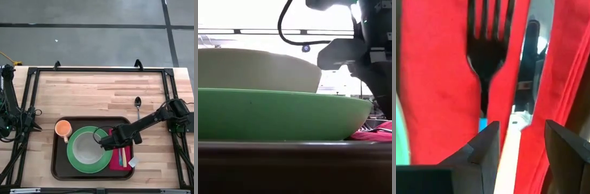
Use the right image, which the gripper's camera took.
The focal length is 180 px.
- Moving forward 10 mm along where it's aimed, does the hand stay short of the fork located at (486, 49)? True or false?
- true
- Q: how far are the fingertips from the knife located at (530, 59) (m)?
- The fingertips are 0.045 m from the knife located at (530, 59).
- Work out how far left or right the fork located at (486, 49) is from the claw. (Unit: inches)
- That's 0.9 in to the left.
